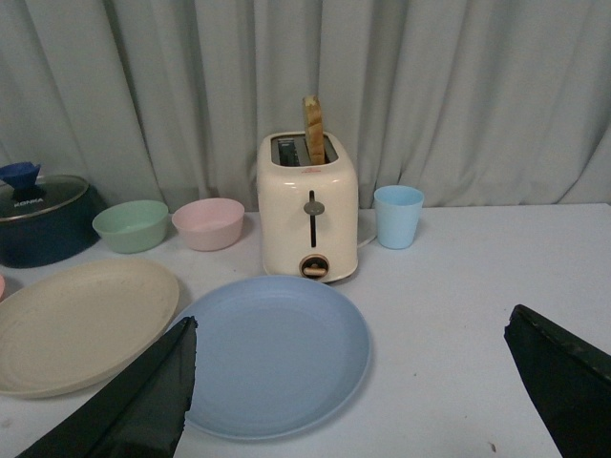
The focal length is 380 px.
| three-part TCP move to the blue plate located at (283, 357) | left: 34 mm, down: 260 mm and forward: 220 mm |
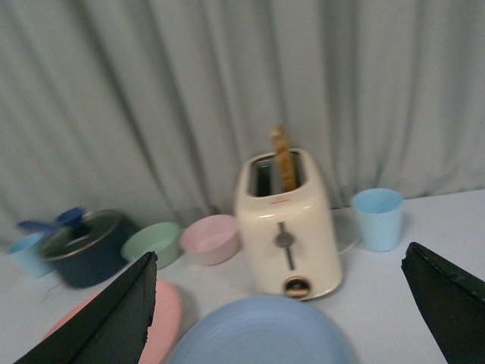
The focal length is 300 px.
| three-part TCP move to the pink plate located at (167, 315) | left: 128 mm, down: 347 mm and forward: 234 mm |
